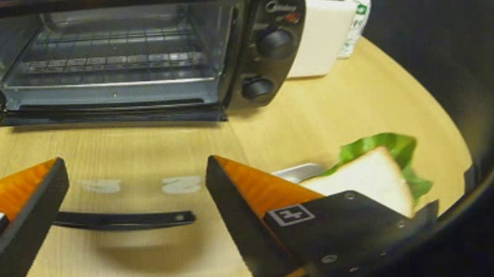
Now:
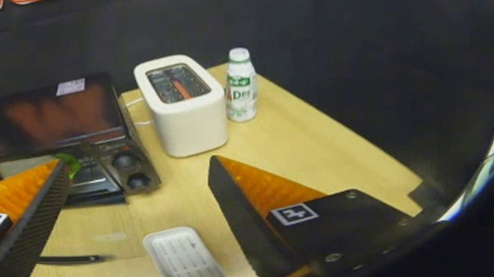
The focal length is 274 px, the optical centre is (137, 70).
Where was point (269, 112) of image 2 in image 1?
[360, 58]
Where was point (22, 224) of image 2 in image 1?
on the gripper
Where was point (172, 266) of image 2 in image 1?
hidden
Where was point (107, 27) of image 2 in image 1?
out of view
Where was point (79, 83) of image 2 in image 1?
out of view
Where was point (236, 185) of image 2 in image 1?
on the gripper
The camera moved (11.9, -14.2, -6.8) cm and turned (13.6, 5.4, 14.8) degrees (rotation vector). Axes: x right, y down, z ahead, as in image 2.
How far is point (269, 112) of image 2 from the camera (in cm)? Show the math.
Match in image 1: (360, 58)
Lens distortion: too large to triangulate
Depth ≈ 56.8 cm
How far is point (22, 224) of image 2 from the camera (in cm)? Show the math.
Match in image 1: it moves with the camera, so can't triangulate
Depth ≈ 7.8 cm
